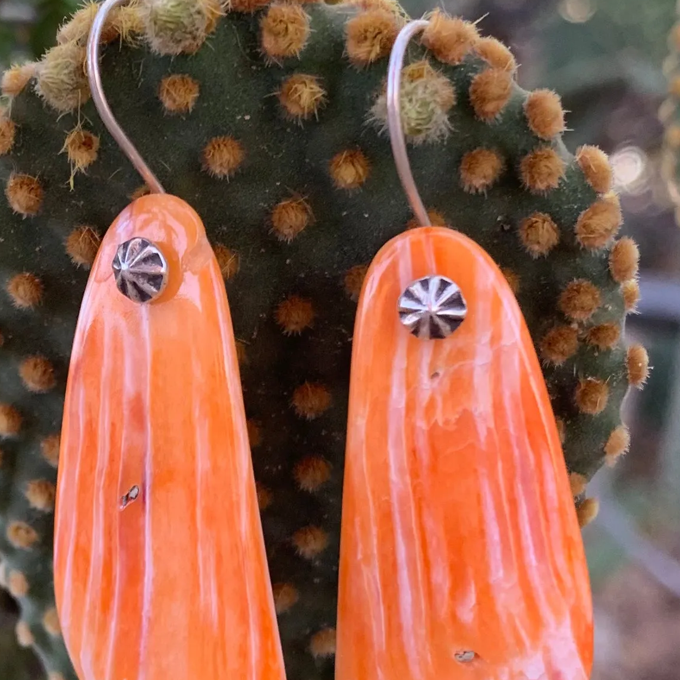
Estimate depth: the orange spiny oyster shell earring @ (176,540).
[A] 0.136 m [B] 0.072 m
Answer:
A
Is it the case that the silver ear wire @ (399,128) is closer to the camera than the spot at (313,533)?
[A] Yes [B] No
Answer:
A
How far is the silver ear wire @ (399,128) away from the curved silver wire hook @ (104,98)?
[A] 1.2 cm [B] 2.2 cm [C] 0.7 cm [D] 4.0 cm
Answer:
B
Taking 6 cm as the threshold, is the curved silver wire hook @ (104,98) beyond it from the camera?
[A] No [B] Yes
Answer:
B
